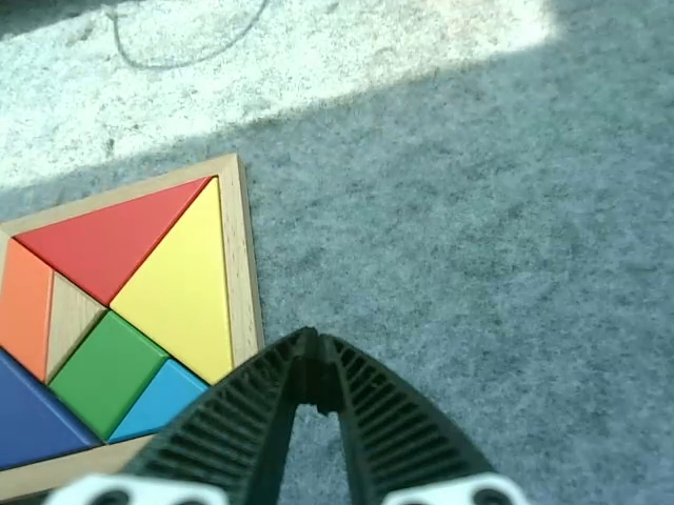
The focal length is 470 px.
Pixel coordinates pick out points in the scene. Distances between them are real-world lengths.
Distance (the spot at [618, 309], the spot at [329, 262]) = 100 mm
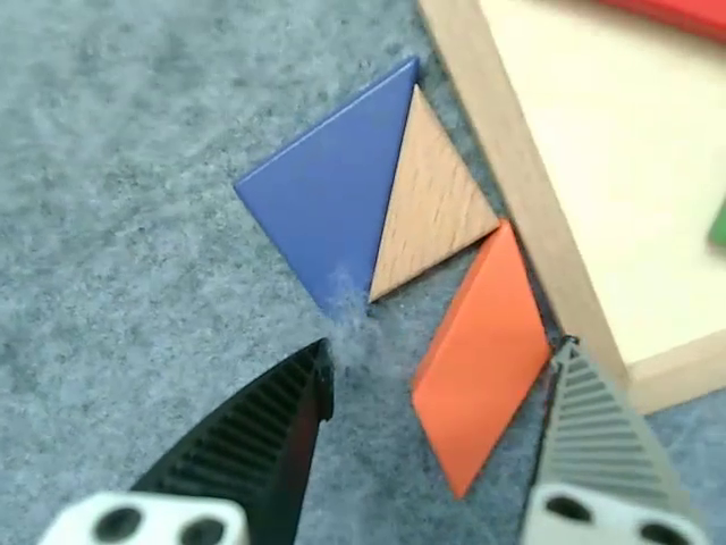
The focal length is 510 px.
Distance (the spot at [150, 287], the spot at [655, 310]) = 122 mm
